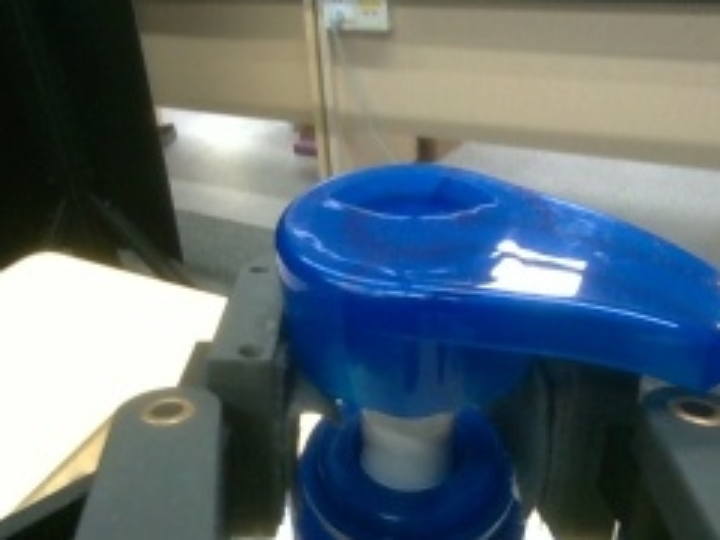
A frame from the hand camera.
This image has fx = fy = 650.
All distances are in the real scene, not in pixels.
> How far is the point at column 70, row 247 from the point at column 607, row 61?
1.28 m
> Give me the direct distance from the point at column 157, row 421 to the point at column 52, row 211.
1.60 m
> Tell me the distance from the viewpoint to the point at column 460, row 376.
0.08 m
> Using depth, how far is the point at column 460, row 376 from the point at column 361, row 130?
1.69 m
> From the viewpoint of this shot, is the point at column 7, row 244 under 1 m away? (yes/no)
no
> Determine whether the point at column 157, row 421 is located at a distance greater than 0.1 m from the camera. (yes/no)
no
